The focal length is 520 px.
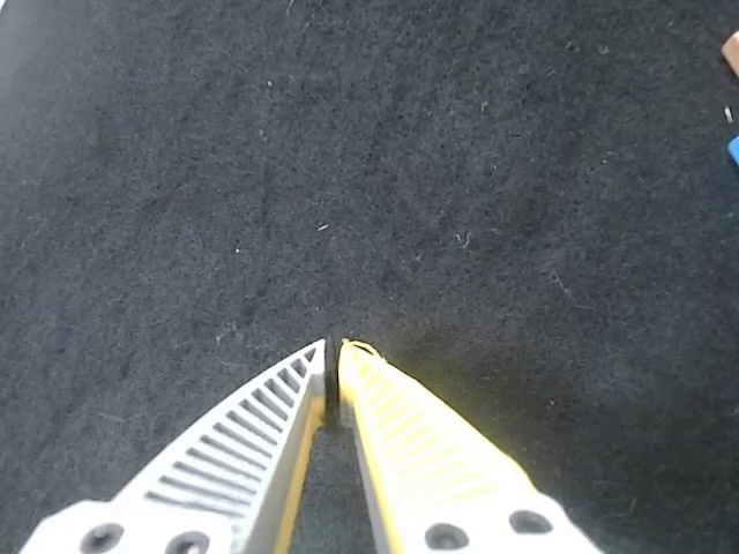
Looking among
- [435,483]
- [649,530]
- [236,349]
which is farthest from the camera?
[236,349]

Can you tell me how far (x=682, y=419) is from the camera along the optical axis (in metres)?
0.126

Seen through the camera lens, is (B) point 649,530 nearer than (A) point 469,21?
Yes

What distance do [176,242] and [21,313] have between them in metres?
0.056

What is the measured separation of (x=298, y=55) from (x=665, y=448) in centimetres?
14.6

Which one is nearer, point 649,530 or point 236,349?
point 649,530

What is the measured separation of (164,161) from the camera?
0.165 metres

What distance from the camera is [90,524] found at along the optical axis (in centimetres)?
7.1

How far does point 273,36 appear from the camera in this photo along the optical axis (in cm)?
16.5

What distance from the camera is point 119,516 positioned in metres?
0.072

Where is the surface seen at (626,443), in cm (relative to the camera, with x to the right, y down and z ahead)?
(6.5, 4.2, 12.7)

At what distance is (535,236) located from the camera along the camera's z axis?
0.456 feet

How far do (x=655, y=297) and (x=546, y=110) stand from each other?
0.057 metres

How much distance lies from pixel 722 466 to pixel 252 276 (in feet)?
0.420

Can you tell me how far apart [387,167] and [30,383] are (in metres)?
0.127

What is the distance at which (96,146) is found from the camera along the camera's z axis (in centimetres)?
17.1

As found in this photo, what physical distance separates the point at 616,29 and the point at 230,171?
11.6 centimetres

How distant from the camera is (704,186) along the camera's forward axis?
0.133m

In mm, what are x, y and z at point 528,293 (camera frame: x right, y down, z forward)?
(45, 6, 137)

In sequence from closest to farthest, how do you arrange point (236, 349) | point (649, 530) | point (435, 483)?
1. point (435, 483)
2. point (649, 530)
3. point (236, 349)

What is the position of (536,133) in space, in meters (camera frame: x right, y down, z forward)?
(0.049, -0.037, 0.143)

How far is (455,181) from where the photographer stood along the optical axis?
0.478 feet

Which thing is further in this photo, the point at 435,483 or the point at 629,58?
the point at 629,58
